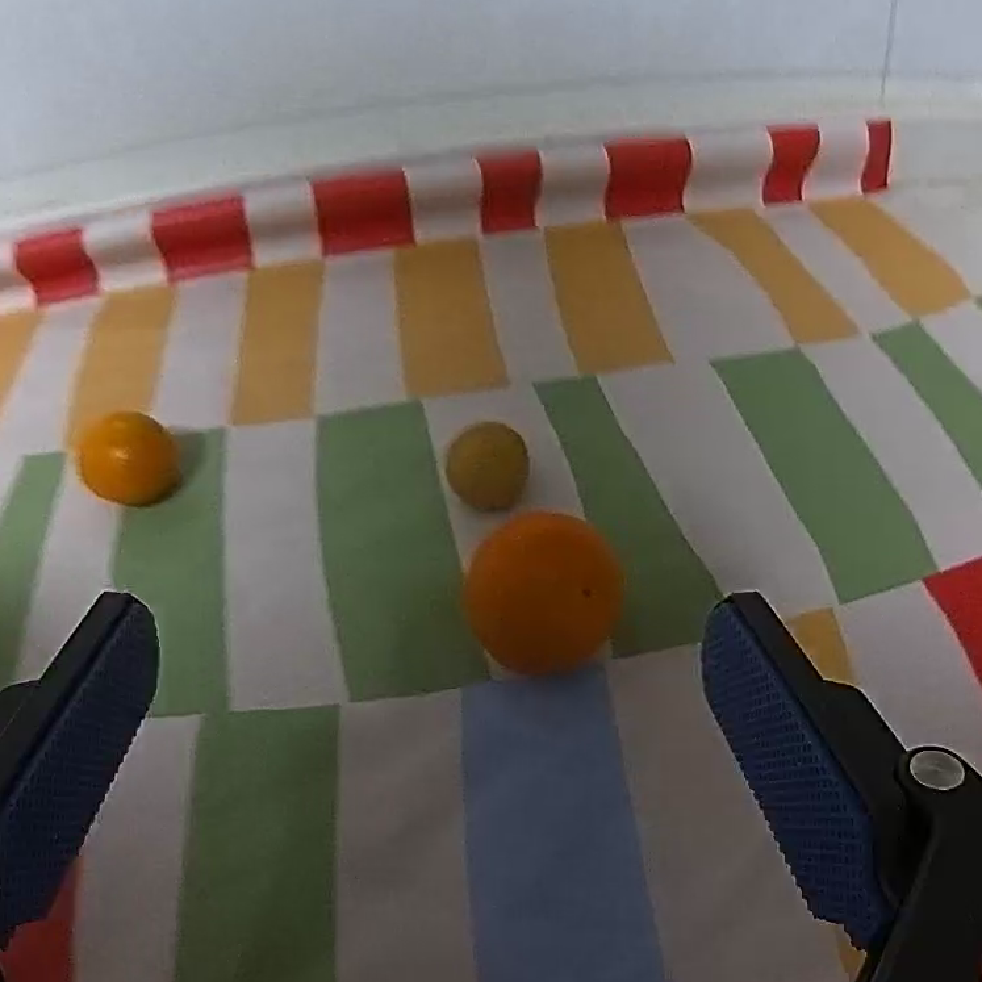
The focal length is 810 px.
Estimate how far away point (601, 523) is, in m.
0.238
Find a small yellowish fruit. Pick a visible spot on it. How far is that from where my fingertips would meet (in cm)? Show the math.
Where the fingertips would meet: pixel (436, 597), depth ≈ 12.9 cm
Small yellowish fruit: pixel (488, 466), depth ≈ 23.8 cm
Ahead = object depth − fingertip depth = 23.8 − 12.9 = 10.9 cm
Right of the fingertips ≈ 1.6 cm
Down from the fingertips ≈ -0.9 cm
Total distance = √(ahead² + right² + down²) = √(10.9² + 1.6² + (-0.9)²) = 11.1 cm
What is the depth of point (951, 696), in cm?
17.4
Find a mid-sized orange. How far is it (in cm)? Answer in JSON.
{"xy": [126, 456], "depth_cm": 24.7}
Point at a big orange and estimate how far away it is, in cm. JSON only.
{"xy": [540, 590], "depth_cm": 18.4}
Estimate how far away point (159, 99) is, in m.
0.337
